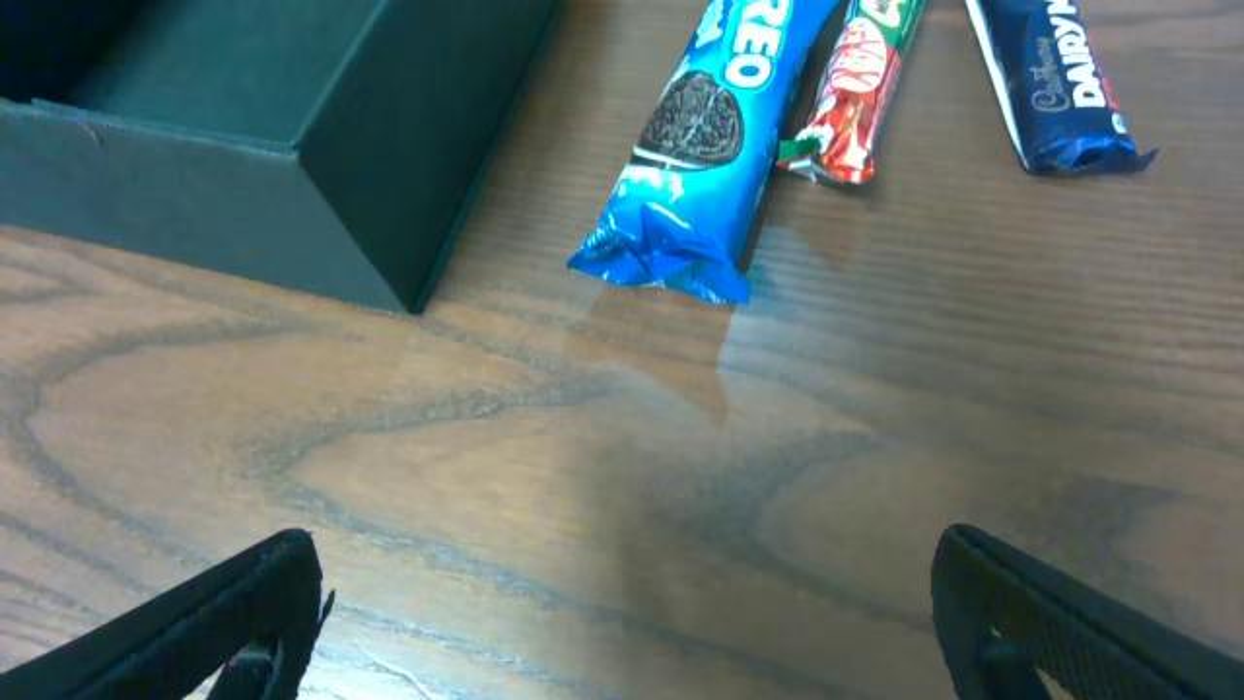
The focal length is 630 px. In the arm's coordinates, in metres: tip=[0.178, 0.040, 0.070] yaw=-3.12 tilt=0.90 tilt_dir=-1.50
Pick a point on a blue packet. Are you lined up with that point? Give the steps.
Blue packet: at (1052, 86)
Going straight down, the gripper lands at: (635, 618)
Gap right in the image ≈ 0.146 m
Gap up in the image ≈ 0.168 m
Image right, in the arm's axes = (cos(yaw), sin(yaw)) = (cos(-3.12), sin(-3.12)) = (-1.000, -0.022)
Image up, in the arm's axes = (-sin(yaw), cos(yaw)) = (0.022, -1.000)
Move = gap right × image right + gap up × image up = 0.146 × (-1.000, -0.022) + 0.168 × (0.022, -1.000) = (-0.142, -0.171) m
Goal = tip + move = (0.178, 0.040) + (-0.142, -0.171) = (0.036, -0.131) m
Distance to move = √((-0.142)² + (-0.171)²) = 0.222 m
Lined up (within 0.02 m)? 0.222 ≥ 0.02, so no
